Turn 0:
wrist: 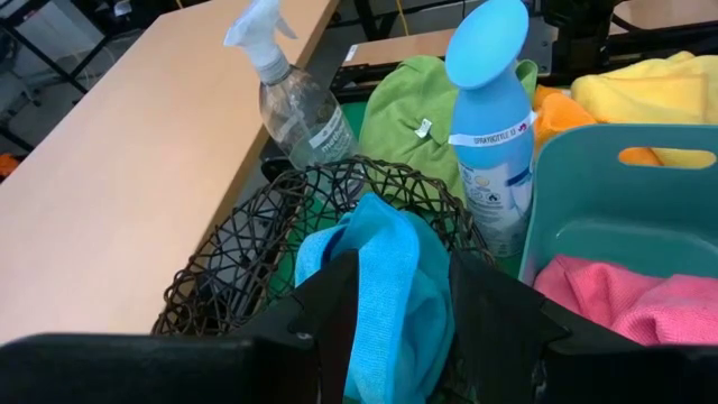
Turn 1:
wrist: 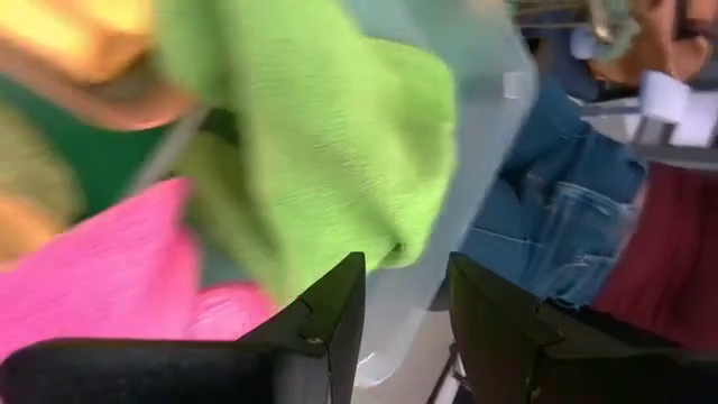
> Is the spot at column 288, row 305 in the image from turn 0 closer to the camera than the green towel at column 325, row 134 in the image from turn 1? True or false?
true
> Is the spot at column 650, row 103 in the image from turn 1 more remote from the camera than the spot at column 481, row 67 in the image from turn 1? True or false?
true
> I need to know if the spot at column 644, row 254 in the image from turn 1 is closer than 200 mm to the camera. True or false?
false
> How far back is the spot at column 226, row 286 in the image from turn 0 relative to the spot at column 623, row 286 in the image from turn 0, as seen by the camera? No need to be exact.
about 106 mm
